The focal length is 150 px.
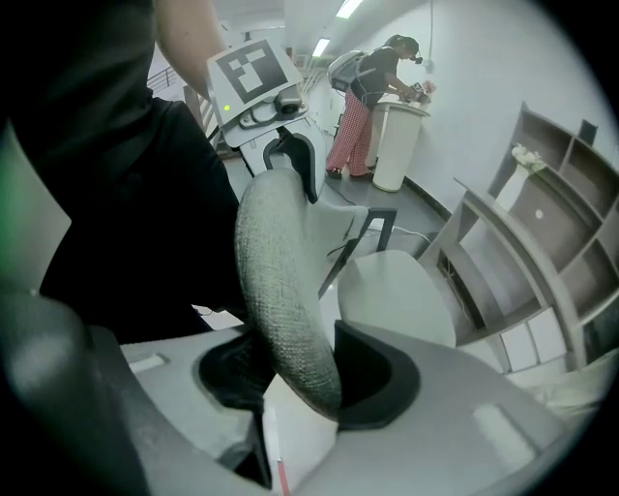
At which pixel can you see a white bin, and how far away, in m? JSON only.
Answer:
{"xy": [396, 144], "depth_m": 0.966}

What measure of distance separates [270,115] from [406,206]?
1.332 metres

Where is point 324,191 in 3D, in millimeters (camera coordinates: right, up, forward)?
(129, 490, 1238)

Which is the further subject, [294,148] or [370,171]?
[370,171]

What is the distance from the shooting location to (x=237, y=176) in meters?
1.587

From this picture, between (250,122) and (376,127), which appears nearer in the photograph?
(250,122)

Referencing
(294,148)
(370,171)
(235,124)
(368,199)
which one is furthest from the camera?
(370,171)

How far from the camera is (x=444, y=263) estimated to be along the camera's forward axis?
963mm

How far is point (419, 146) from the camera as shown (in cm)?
110.6

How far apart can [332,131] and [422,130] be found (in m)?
3.187

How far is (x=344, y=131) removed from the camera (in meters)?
1.112

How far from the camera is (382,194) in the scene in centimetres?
123.1

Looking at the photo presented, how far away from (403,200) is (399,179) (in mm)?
203

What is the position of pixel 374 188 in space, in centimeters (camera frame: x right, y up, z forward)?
(62.9, 56.6, 129.2)

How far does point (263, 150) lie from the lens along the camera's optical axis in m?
0.152

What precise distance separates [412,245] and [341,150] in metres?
1.054

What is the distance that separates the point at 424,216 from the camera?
1.025m

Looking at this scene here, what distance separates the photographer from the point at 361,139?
46.91 inches
